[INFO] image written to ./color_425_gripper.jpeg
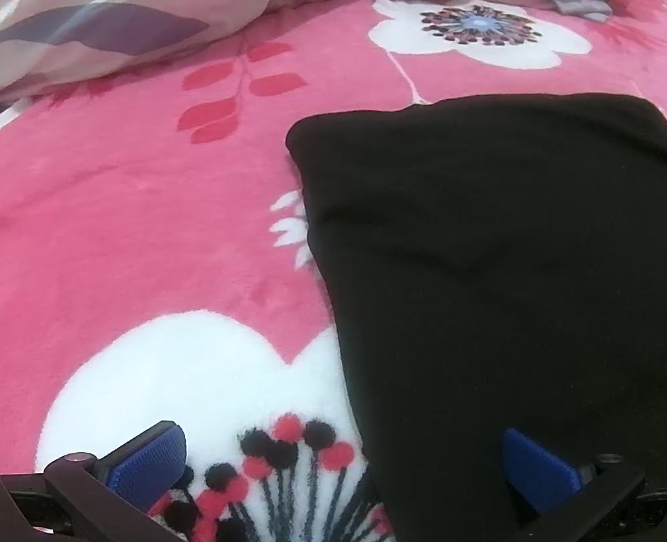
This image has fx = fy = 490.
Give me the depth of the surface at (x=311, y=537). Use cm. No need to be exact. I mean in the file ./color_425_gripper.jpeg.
13
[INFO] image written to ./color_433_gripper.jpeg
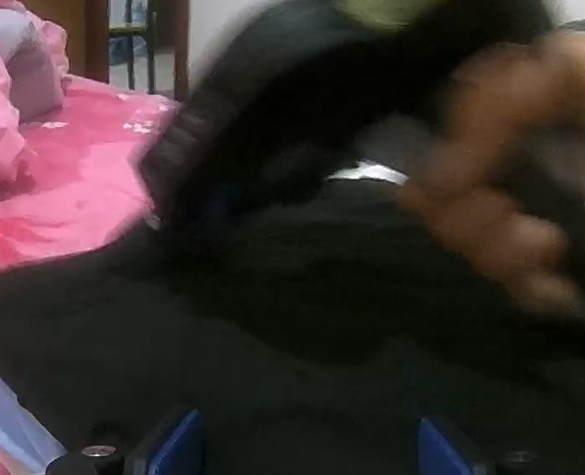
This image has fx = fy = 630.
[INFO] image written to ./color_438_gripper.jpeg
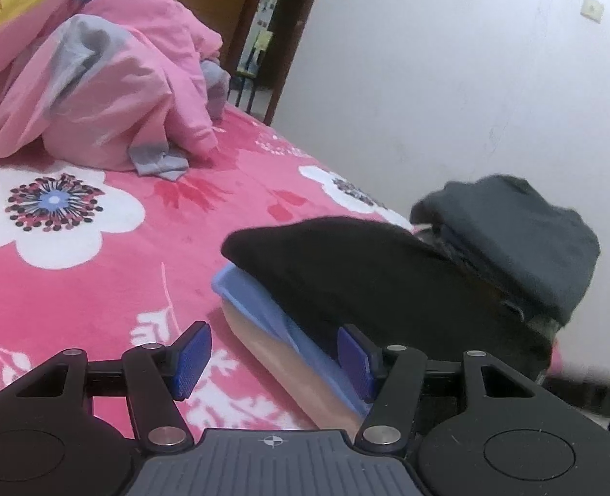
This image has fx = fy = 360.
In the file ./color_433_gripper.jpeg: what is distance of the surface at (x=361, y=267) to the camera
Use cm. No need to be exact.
22
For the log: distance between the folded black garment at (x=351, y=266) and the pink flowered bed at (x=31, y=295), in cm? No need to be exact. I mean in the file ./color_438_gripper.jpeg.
28
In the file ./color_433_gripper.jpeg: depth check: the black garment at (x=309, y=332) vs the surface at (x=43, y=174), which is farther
surface at (x=43, y=174)
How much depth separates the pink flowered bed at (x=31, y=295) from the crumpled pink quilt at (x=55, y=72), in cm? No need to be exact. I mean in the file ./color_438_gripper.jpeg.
10
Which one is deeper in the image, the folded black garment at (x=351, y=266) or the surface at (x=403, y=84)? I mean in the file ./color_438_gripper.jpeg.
surface at (x=403, y=84)
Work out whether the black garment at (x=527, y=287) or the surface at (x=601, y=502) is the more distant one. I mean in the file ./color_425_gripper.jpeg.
black garment at (x=527, y=287)
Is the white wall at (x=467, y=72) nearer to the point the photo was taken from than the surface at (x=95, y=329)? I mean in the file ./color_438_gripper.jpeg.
No
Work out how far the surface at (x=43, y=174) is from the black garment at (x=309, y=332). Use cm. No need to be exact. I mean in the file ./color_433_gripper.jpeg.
48
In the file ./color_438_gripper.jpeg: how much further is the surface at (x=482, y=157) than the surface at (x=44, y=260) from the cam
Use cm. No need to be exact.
92
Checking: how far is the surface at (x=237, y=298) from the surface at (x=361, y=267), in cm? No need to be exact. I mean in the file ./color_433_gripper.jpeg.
5
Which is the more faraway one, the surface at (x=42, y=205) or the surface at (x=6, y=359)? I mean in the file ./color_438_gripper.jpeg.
surface at (x=42, y=205)
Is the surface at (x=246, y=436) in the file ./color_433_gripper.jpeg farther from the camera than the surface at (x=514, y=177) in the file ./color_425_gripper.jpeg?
No
